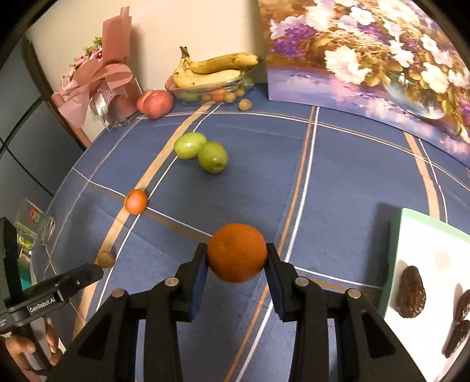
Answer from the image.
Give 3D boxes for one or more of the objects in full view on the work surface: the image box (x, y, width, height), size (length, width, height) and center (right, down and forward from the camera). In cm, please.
- green plum: [197, 142, 31, 32], [3.8, 3.5, 2.9], [-2.8, -4.1, 23.6] cm

